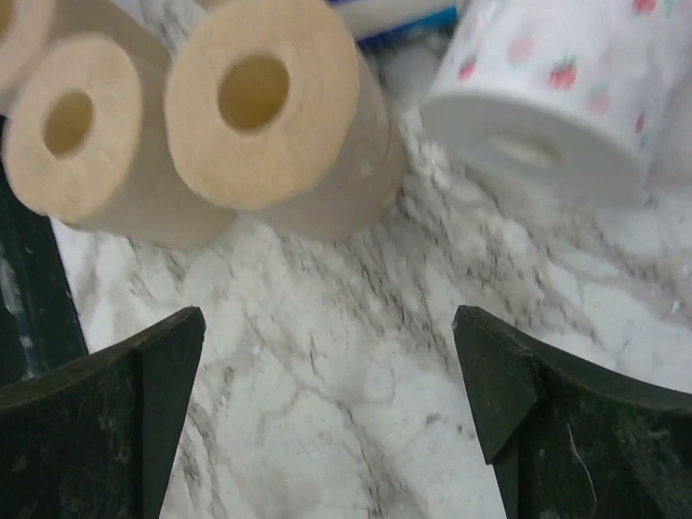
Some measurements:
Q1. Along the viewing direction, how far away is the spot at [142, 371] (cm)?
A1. 10.3

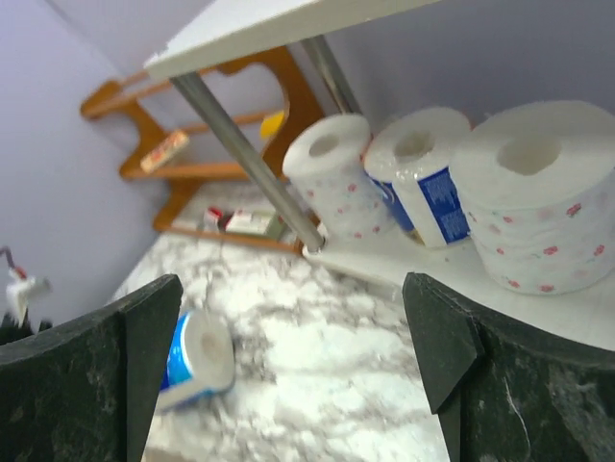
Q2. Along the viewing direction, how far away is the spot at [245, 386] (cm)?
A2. 49.8

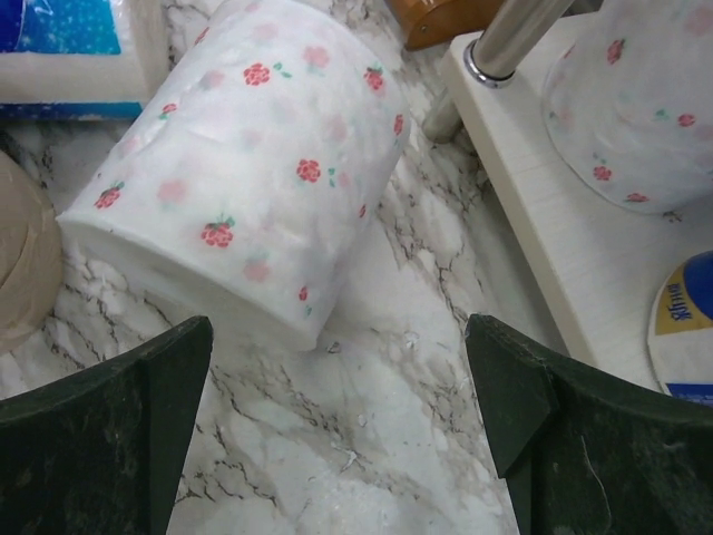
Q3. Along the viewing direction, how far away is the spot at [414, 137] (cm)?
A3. 28.8

